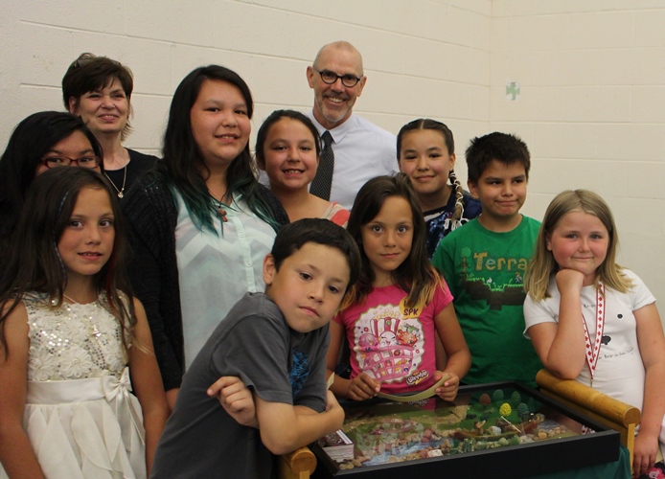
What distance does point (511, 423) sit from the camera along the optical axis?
1.73 meters

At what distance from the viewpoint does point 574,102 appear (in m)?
4.35

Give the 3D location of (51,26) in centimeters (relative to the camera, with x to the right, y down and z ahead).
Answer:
(-116, -88, 271)

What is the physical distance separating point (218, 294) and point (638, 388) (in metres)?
1.31

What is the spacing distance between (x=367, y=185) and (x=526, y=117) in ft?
8.99

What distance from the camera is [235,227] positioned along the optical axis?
6.19ft

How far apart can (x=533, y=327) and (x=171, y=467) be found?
1.21 meters

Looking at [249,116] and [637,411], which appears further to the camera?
[249,116]

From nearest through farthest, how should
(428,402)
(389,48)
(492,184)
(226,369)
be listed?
(226,369) → (428,402) → (492,184) → (389,48)

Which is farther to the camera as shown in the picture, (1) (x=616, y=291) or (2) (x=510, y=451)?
(1) (x=616, y=291)

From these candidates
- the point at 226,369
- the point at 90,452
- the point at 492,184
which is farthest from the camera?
the point at 492,184

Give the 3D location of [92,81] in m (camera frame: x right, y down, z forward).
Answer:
(-0.90, -0.59, 2.46)

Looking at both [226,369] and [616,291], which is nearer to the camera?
[226,369]

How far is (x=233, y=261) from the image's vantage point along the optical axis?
1.85 metres

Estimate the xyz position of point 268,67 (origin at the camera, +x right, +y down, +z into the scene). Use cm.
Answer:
(-33, -90, 346)

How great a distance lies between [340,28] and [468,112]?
4.00 feet

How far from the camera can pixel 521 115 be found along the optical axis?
14.9ft

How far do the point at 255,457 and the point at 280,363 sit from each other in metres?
0.24

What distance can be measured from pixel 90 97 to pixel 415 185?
1.27 meters

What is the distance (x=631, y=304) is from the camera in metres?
2.10

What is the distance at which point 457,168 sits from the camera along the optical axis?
4.46m

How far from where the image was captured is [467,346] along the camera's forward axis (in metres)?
2.22

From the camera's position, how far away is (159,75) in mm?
3061
